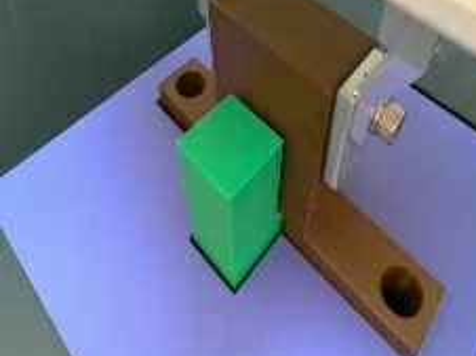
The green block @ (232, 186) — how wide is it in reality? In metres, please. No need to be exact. 0.04 metres.
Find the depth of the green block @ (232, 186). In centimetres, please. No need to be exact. 12 centimetres.
